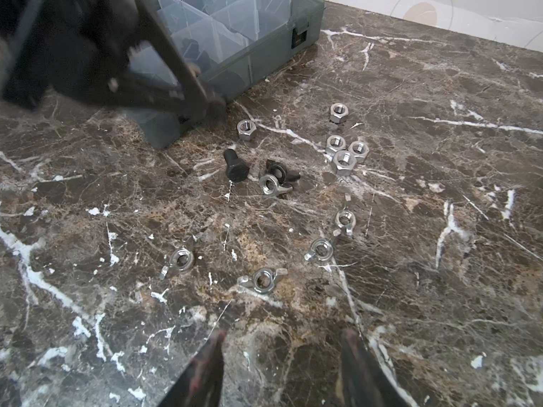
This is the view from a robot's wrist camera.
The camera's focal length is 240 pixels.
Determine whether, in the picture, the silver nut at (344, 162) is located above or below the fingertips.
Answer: above
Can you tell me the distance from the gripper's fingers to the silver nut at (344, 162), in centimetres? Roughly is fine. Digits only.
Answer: 21
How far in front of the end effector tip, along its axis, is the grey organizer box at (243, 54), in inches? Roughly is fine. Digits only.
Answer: 10
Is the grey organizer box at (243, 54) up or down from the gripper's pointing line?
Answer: up
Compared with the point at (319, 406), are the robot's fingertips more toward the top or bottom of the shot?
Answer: top
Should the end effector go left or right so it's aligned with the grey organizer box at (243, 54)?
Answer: left
